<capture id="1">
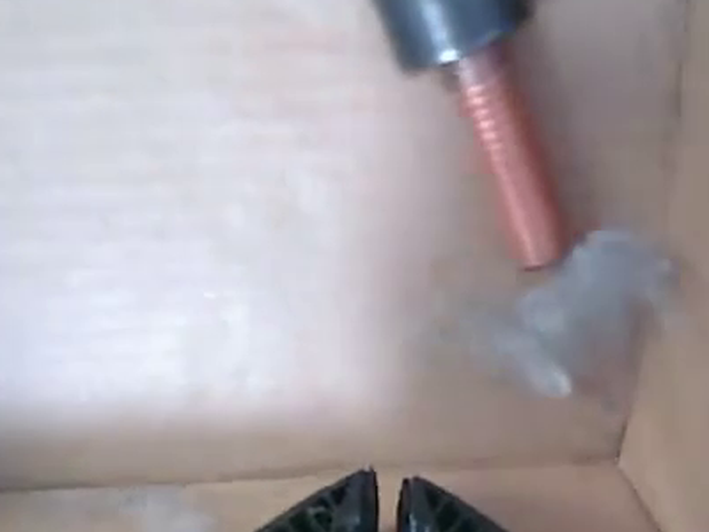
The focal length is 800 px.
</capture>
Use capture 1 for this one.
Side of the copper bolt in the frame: right.
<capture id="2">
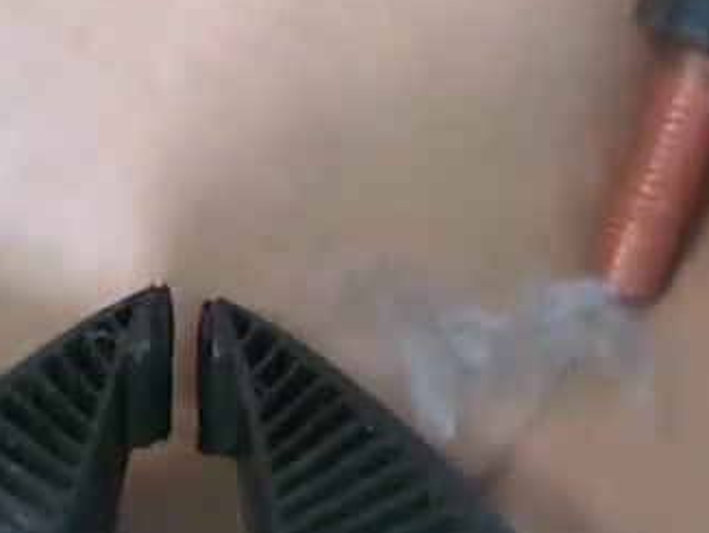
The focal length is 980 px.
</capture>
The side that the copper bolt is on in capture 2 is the right.
